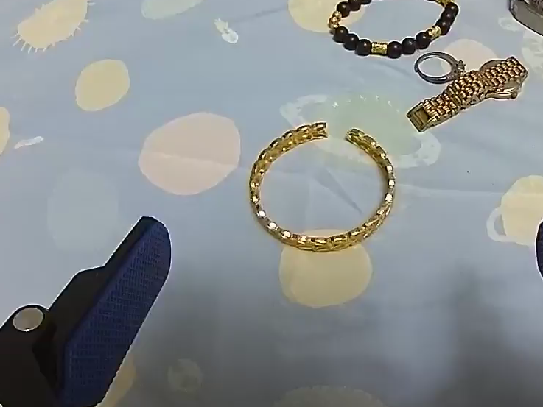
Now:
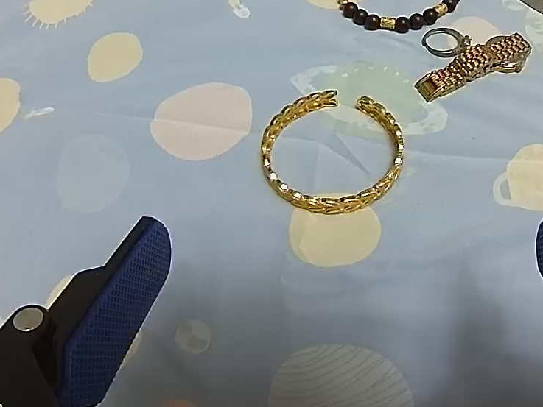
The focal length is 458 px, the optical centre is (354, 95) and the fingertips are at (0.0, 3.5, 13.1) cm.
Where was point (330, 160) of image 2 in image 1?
[320, 196]
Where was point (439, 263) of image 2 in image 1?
[430, 304]
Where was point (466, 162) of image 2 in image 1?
[460, 196]
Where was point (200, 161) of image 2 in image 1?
[189, 196]
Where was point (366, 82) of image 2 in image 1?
[357, 113]
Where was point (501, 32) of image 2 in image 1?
[496, 56]
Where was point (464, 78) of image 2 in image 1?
[458, 106]
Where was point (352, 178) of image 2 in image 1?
[342, 215]
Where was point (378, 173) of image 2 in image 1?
[369, 209]
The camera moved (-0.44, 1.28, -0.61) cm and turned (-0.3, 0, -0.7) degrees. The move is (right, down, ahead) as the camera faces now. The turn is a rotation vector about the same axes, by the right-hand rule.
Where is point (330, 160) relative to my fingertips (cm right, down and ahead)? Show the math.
Match in image 1: (320, 196)
Lens distortion: small
Corrected for the turn = (320, 196) rotated by (0.3, 0, 0.7) degrees = (319, 193)
Parallax in y = 193 - 160 = 33 px
Pixels from centre = 193 - 95 = 98 px
Depth = (focal length * move down - pixels from centre * move ahead) / parallax = (458 * 1.28 - 98 * (-0.61)) / 33 = (586.24 - (-59.78)) / 33 = 646.02 / 33 = 19.6 cm
Right of the camera = (x - centre x) * depth / focal length = (330 - 354) * 19.6 / 458 = -1.0 cm
Down from the camera = (y - centre y) * depth / focal length = (160 - 95) * 19.6 / 458 = 2.8 cm
Offset = (right, down, depth) - fingertips = (-1.0, 2.8, 19.6) - (0.0, 3.5, 13.1) = (-1.0, -0.7, 6.5) cm
Between the fingers? no
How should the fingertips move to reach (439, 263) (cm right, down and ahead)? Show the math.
Match in image 1: (430, 304)
Lens distortion: too large to triangulate
Depth: about 15.7 cm
Right of the camera: about 3.1 cm
Down from the camera: about 6.2 cm
Offset = (right, down, depth) - fingertips = (3.1, 6.2, 15.7) - (0.0, 3.5, 13.1) = (3.1, 2.7, 2.6) cm
Between the fingers? no
